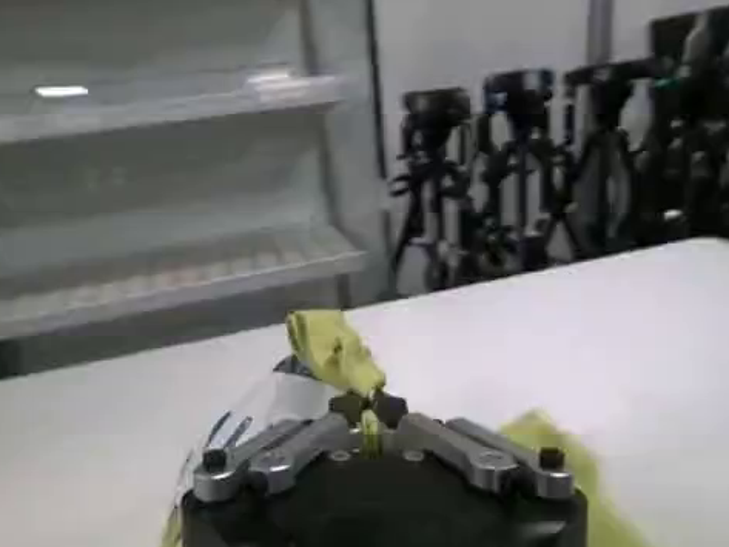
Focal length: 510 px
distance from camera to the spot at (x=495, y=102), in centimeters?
128.4
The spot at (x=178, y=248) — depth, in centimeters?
131.5
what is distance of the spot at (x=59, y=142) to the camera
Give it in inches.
47.6
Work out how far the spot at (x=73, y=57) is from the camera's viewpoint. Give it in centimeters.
118.9
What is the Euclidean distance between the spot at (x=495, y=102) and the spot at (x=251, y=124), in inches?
24.7
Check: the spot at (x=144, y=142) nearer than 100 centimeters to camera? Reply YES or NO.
NO
